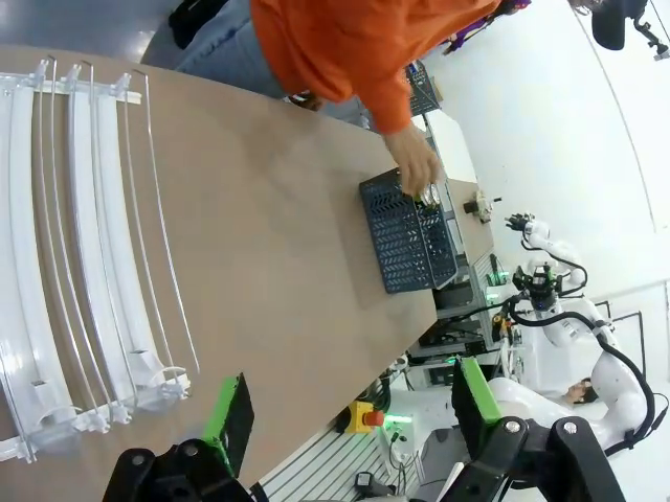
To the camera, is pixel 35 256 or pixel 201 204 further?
pixel 201 204

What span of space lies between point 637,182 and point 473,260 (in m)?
2.332

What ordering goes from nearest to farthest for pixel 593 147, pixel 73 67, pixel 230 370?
pixel 73 67, pixel 230 370, pixel 593 147

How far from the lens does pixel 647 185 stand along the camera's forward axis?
9.419 ft

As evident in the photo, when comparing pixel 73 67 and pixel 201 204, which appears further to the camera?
pixel 201 204

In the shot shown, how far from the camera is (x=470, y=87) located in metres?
3.808

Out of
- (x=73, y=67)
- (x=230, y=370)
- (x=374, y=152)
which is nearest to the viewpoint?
(x=73, y=67)

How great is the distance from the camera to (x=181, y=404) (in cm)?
39.7

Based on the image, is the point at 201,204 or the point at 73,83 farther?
the point at 201,204

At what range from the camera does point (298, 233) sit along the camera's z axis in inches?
25.97

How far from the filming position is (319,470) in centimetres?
75.7

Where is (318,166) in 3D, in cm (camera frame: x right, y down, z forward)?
(-3.4, -18.4, 75.8)

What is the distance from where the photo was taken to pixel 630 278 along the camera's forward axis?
3.085m

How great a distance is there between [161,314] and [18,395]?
19.5 cm

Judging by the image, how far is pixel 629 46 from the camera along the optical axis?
2677 millimetres

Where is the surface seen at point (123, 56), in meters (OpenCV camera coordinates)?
(-0.914, -0.862, 1.299)

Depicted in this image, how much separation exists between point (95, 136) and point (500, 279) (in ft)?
9.121

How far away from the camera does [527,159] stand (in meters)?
3.603

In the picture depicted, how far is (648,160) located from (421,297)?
11.711 ft

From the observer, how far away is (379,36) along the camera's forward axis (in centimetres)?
53.8

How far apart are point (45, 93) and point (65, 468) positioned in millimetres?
393

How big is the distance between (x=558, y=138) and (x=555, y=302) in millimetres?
3212

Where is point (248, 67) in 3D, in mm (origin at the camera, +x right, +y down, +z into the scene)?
(-172, -376, 677)
